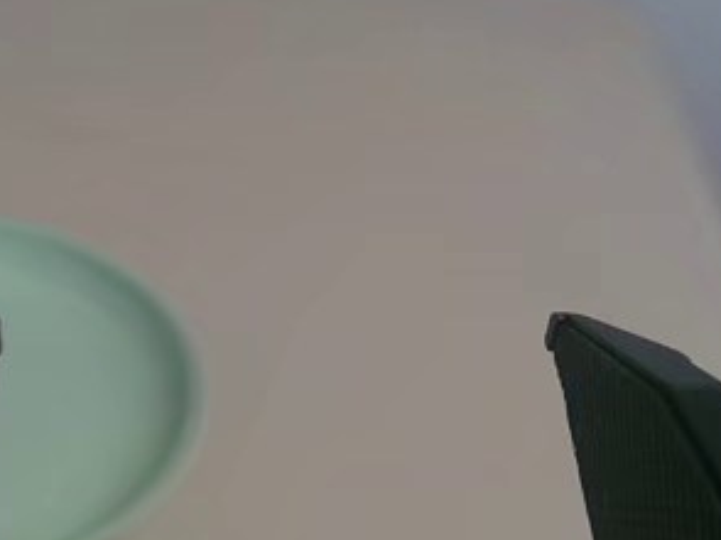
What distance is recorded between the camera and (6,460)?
0.942 ft

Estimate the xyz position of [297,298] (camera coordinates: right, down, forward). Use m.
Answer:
(-0.026, 0.012, 0.396)

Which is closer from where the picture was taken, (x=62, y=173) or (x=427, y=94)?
(x=62, y=173)

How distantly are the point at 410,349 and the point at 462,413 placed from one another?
0.036 metres

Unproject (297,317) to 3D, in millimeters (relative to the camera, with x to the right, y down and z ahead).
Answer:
(-25, 19, 385)

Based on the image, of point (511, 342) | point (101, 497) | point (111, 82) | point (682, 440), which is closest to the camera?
point (682, 440)

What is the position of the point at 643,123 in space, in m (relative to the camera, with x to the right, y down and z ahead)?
(0.164, -0.086, 0.608)

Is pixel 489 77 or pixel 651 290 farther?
pixel 489 77

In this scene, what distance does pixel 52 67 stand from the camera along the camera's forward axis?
51.6 centimetres

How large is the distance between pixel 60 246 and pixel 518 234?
0.717 feet

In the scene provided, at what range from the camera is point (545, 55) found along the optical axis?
0.677m

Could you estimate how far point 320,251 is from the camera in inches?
16.90

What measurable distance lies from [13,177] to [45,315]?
105mm

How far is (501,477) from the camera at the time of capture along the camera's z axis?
0.342 meters

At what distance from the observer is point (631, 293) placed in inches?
17.75

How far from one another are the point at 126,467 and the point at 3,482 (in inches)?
1.50

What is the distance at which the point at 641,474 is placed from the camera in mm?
103

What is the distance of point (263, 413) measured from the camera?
0.336 meters

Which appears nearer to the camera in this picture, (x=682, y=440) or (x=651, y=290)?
(x=682, y=440)

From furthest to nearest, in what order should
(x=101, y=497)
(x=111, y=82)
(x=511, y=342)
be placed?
1. (x=111, y=82)
2. (x=511, y=342)
3. (x=101, y=497)

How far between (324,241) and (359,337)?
6.9cm

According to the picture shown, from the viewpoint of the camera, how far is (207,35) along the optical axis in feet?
1.923

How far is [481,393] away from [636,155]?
0.247 metres
